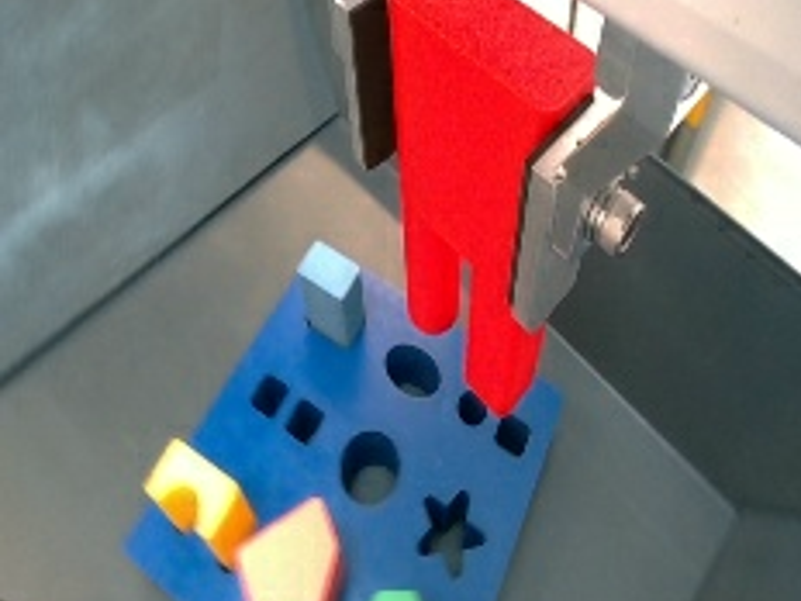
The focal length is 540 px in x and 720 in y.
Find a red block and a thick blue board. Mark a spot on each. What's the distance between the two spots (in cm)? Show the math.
Red block: at (485, 81), depth ≈ 11.5 cm
Thick blue board: at (246, 436), depth ≈ 39.0 cm
Difference across the image ≈ 17.9 cm
Depth difference = 39.0 − 11.5 = 27.5 cm
Total distance = √(difference across the image² + depth difference²) = √(17.9² + 27.5²) = 32.8 cm
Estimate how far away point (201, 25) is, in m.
0.530
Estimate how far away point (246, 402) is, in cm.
40.2
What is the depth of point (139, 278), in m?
0.507
